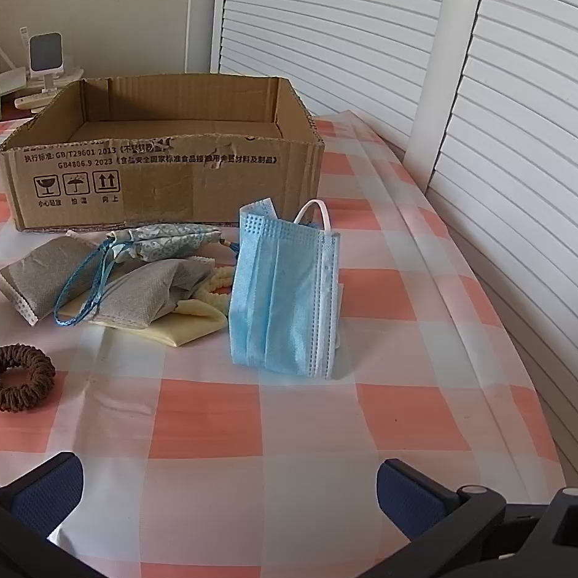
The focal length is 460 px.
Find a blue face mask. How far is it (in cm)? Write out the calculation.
Position in the image: (287, 301)
Opposite edges: (278, 374), (292, 221)
Size in the image = sqrt((292 - 278)**2 + (374 - 221)**2) = 154 px
Real size ~ 8.7 cm
Distance = focal length * real size / size in the image = 460 * 8.7 / 154 = 26.0 cm
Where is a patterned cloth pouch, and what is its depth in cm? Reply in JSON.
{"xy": [164, 240], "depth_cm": 30.2}
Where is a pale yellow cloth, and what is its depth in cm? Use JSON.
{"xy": [186, 329], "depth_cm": 27.5}
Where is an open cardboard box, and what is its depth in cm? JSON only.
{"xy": [161, 175], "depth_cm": 32.6}
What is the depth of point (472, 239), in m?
0.46
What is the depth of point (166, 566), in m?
0.18
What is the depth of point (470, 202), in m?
0.45
